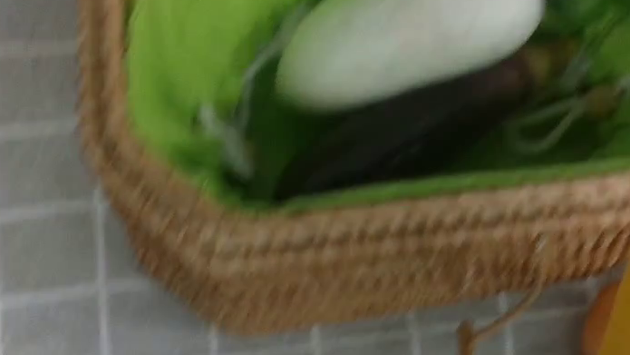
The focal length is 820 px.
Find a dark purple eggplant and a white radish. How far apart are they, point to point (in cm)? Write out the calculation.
Dark purple eggplant: pixel (399, 137), depth ≈ 37.0 cm
White radish: pixel (440, 14), depth ≈ 37.4 cm
Difference in the image plane ≈ 5.9 cm
Depth difference = 37.4 - 37.0 = 0.4 cm
Straight-line distance = sqrt(difference in the image plane^2 + depth difference^2) = sqrt(5.9^2 + 0.4^2) = 5.9 cm
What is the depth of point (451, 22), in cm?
37.5
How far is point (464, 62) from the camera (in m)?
0.38
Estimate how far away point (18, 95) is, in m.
0.41
